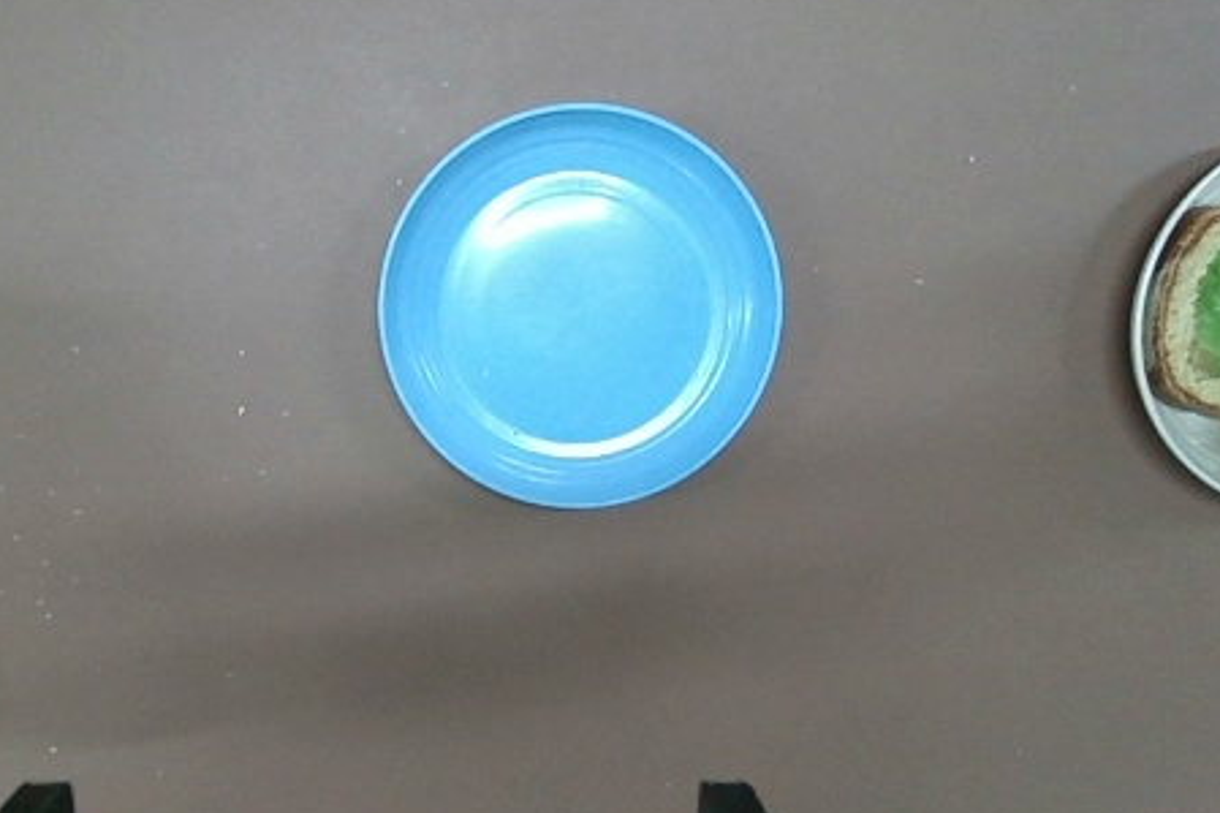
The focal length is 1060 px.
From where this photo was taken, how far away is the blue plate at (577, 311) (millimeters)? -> 534 millimeters.
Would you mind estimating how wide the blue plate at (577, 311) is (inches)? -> 7.8 inches.
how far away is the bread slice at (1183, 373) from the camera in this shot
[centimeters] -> 52.6 centimeters.
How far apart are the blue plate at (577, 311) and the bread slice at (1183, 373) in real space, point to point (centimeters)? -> 30.7 centimeters.
